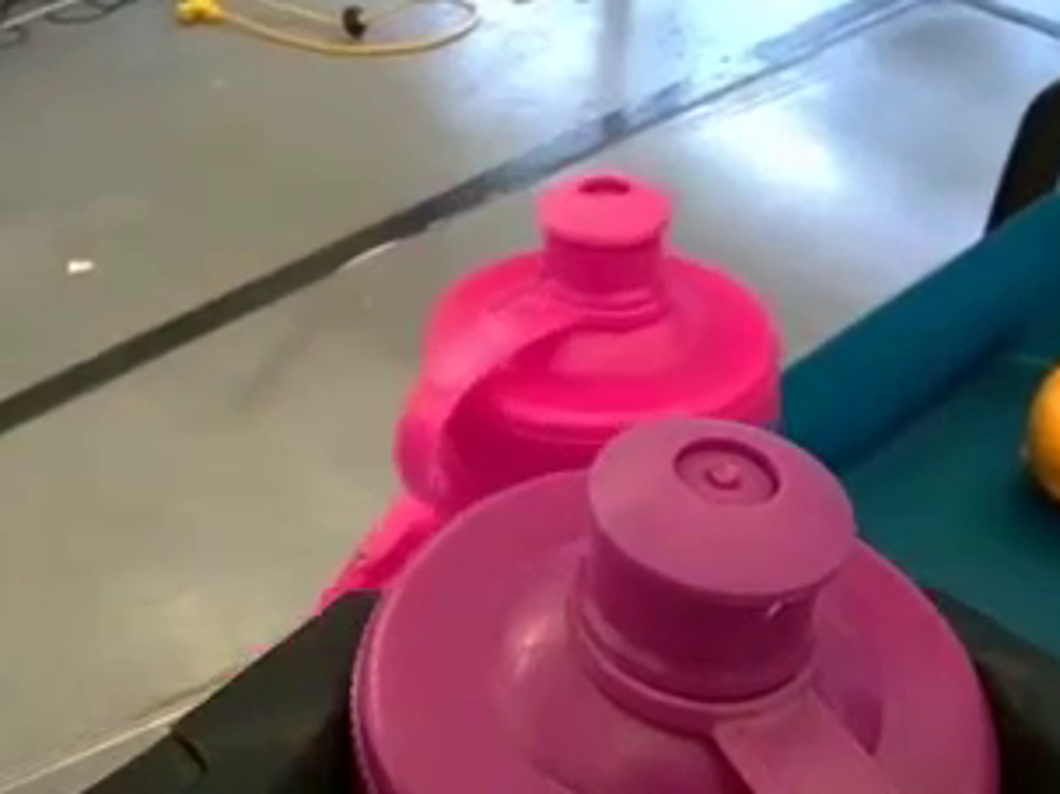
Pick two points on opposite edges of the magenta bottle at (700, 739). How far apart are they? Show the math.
Physical size ≈ 4.6 cm
Endpoints: (355, 739), (991, 739)
Size in the image = 991 - 355 = 636 px
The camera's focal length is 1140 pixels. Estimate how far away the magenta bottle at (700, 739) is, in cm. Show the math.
Distance = focal length × physical size / size in the image = 1140 × 4.6 / 636 = 8.2 cm
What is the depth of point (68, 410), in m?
1.72
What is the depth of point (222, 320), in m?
1.88
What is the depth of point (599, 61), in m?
2.55
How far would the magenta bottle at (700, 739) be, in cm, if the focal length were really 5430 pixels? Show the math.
Distance = focal length × physical size / size in the image = 5430 × 4.6 / 636 = 39.3 cm
